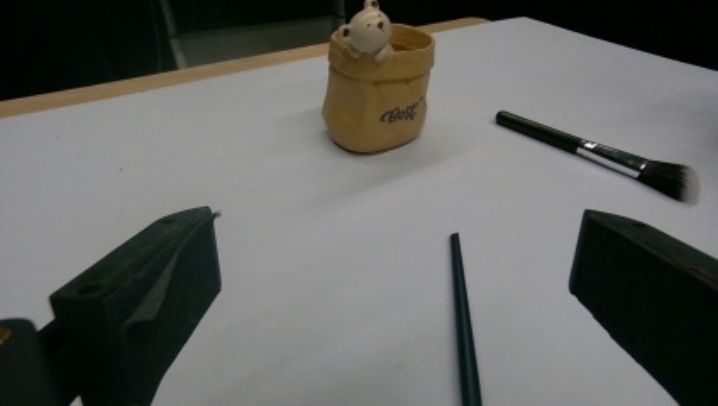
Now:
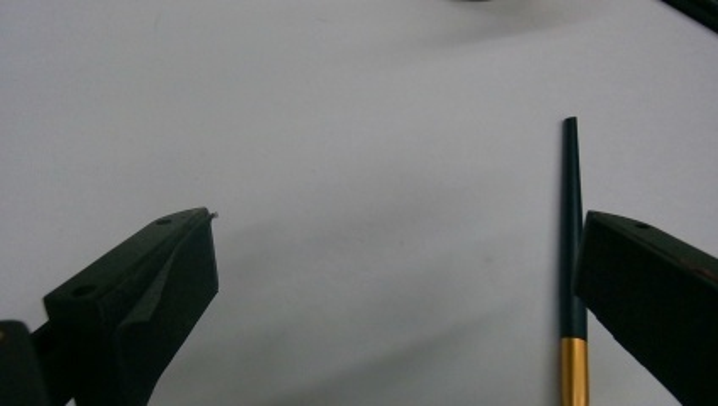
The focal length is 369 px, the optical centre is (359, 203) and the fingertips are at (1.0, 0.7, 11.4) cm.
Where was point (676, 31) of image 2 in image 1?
[529, 152]
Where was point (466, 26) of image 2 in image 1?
[366, 175]
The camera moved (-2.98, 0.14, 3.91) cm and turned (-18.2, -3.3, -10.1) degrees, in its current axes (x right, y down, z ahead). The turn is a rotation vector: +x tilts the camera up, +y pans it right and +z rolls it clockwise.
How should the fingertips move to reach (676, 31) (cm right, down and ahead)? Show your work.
Same point in image 1: (529, 152)
Lens distortion: small
Corrected for the turn = (529, 152) rotated by (18.2, 3.3, 10.1) degrees = (591, 58)
Parallax in x = 591 − 676 = -85 px
Pixels from centre = 591 − 359 = 232 px
Depth = (focal length × move right − pixels from centre × move ahead) ÷ parallax = (369 × (-2.98) − 232 × 3.91) ÷ (-85) = (-1099.62 − 907.12) ÷ (-85) = -2006.74 ÷ (-85) = 23.6 cm
Right of the camera ≈ 20.4 cm
Down from the camera ≈ -11.2 cm
From the fingertips = (right, down, depth) − fingertips = (20.4, -11.2, 23.6) − (1.0, 0.7, 11.4) = (19.4, -11.9, 12.2) cm
Between the fingers? no
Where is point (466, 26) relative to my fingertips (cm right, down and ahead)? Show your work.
Same point in image 1: (366, 175)
Lens distortion: small
Corrected for the turn = (366, 175) rotated by (18.2, 3.3, 10.1) degrees = (405, 54)
Parallax in x = 405 − 466 = -61 px
Pixels from centre = 405 − 359 = 46 px
Depth = (focal length × move right − pixels from centre × move ahead) ÷ parallax = (369 × (-2.98) − 46 × 3.91) ÷ (-61) = (-1099.62 − 179.86) ÷ (-61) = -1279.48 ÷ (-61) = 21.0 cm
Right of the camera = (x − centre x) × depth ÷ focal length = (466 − 359) × 21.0 ÷ 369 = 6.1 cm
Down from the camera = (y − centre y) × depth ÷ focal length = (26 − 203) × 21.0 ÷ 369 = -10.1 cm
From the fingertips = (right, down, depth) − fingertips = (6.1, -10.1, 21.0) − (1.0, 0.7, 11.4) = (5.1, -10.8, 9.6) cm
Between the fingers? no
